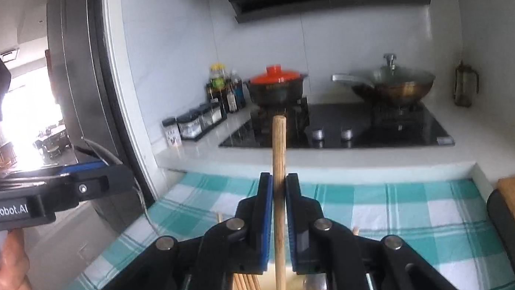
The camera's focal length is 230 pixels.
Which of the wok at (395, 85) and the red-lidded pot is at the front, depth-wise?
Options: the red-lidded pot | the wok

the wok

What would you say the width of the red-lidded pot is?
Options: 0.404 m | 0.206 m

0.206 m

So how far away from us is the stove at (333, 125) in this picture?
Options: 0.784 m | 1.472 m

0.784 m

